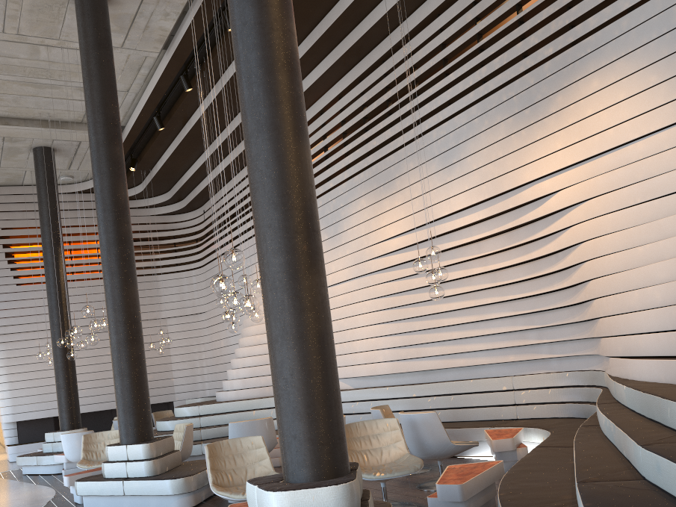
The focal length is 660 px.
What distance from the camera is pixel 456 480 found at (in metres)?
4.67

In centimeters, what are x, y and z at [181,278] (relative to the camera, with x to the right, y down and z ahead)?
(-371, 61, 1566)

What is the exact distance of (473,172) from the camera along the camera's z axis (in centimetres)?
741

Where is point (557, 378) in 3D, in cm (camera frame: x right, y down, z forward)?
(253, 144, 750)

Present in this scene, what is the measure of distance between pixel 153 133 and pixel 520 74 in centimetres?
802

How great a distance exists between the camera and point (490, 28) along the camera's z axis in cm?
741

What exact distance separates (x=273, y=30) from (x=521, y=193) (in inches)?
150

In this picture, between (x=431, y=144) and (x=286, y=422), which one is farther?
(x=431, y=144)

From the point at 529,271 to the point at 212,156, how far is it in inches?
301

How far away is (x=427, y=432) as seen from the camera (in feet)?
20.1

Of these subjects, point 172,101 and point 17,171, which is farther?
point 17,171

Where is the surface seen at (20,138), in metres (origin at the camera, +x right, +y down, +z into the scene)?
(-5.69, -2.04, 12.04)

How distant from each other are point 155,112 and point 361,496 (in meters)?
9.71

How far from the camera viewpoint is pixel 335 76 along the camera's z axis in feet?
32.1

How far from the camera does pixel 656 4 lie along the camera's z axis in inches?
218

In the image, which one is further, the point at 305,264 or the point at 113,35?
the point at 113,35

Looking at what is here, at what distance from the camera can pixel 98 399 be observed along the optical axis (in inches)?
585

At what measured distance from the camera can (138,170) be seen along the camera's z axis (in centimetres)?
1440

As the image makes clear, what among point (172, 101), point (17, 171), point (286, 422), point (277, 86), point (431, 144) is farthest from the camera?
point (17, 171)

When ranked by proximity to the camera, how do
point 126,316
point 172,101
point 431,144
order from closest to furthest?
1. point 126,316
2. point 431,144
3. point 172,101

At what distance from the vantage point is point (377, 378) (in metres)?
9.41

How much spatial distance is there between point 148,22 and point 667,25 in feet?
20.5

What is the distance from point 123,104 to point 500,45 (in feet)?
22.9
